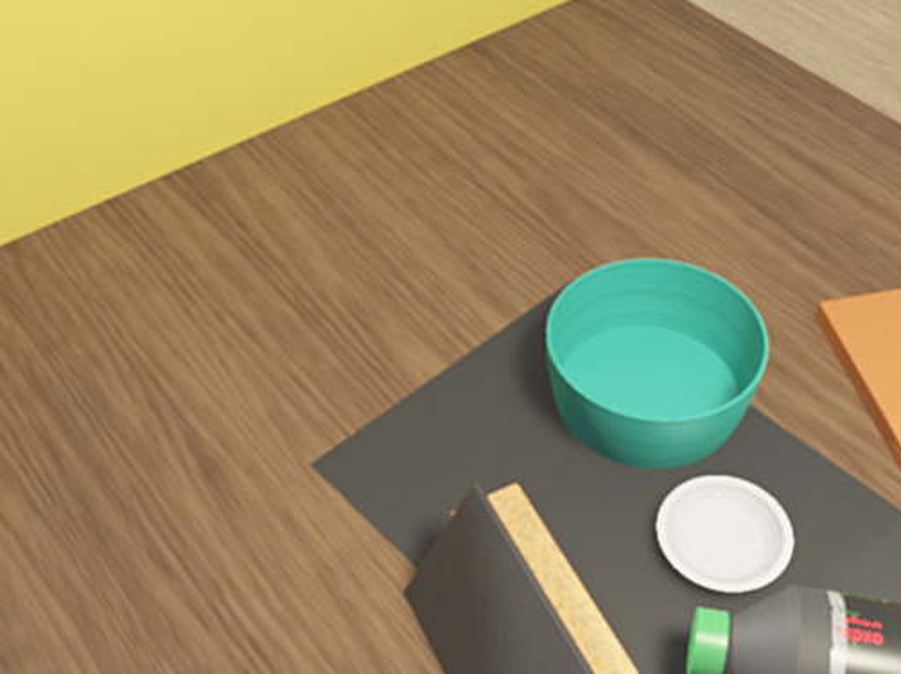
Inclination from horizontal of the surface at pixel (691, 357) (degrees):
0
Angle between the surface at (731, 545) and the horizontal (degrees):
0
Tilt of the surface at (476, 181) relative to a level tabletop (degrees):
0
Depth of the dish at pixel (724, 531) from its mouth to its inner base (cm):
0.9
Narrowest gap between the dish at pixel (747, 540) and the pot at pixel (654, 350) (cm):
1.4
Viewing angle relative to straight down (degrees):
43
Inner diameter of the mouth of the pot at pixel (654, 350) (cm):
11.5
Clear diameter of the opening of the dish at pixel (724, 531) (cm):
5.9
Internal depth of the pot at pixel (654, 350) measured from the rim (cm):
4.8
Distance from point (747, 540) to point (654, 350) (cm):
13.5
